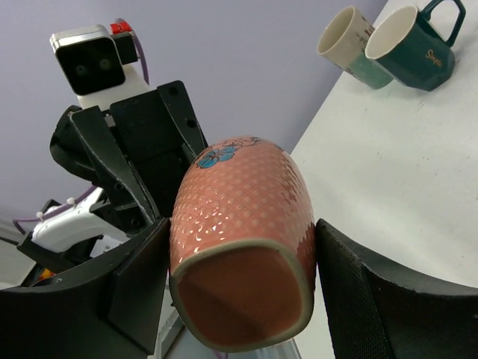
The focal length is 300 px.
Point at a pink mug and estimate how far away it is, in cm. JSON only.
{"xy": [243, 246], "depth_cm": 9.7}
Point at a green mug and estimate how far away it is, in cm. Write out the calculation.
Location: (405, 45)
Endpoints: (375, 31), (450, 46)
Size in the image = √((450 - 375)² + (46 - 31)²) = 76 px
True size ≈ 10.5 cm
Depth = focal length × true size / size in the image = 300 × 10.5 / 76 = 41.4 cm
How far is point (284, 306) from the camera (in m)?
0.108
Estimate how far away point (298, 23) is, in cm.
69.1
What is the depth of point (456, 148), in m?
0.374
